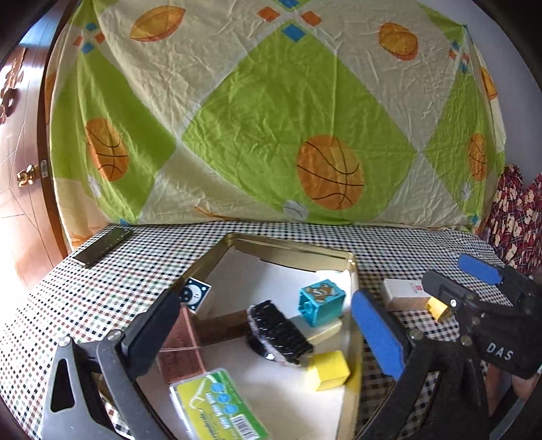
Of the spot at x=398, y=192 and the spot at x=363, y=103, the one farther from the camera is the spot at x=398, y=192.
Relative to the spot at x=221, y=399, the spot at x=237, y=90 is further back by 8.1 inches.
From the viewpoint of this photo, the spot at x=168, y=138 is 14.6 inches away.
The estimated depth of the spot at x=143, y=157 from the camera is 14.7 inches.
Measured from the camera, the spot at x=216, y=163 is 15.6 inches away.
